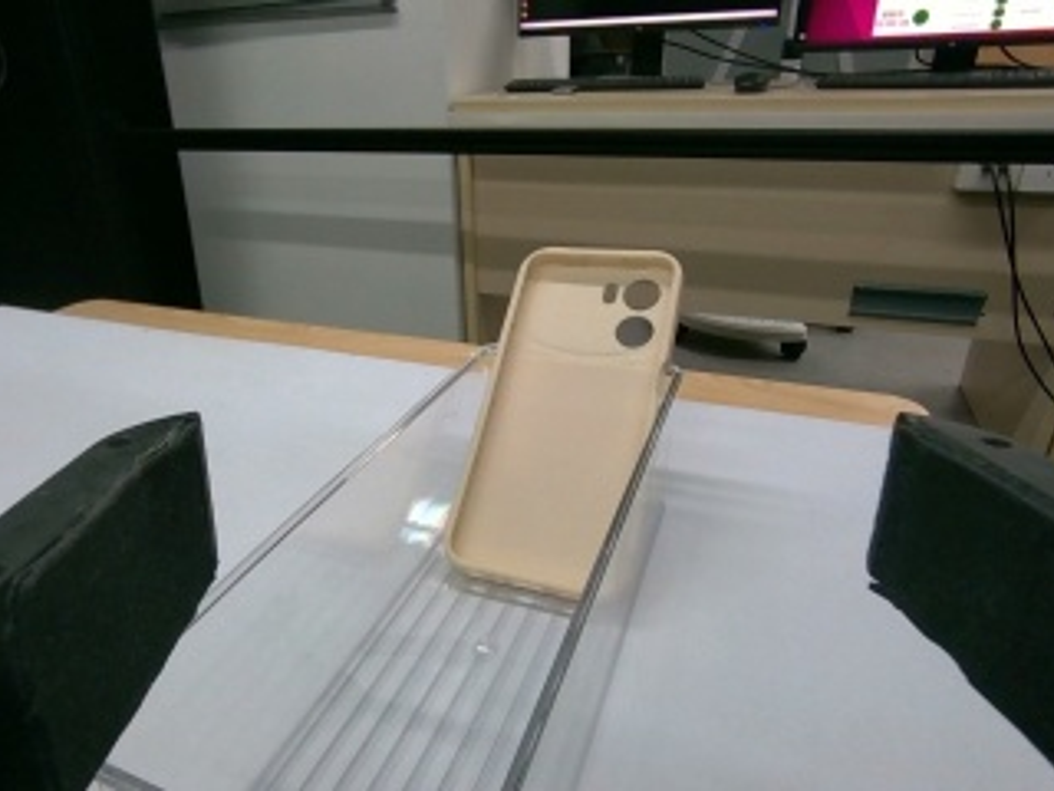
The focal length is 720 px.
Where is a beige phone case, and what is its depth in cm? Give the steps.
Position in the image: (571, 403)
Edges: (489, 393), (648, 436)
Apparent size = sqrt((648 - 489)^2 + (436 - 393)^2) = 165 px
Real size ≈ 7.6 cm
Depth = focal length * real size / apparent size = 720 * 7.6 / 165 = 33.2 cm
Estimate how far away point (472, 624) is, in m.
0.280
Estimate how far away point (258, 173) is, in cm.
171.2
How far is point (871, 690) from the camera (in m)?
0.244
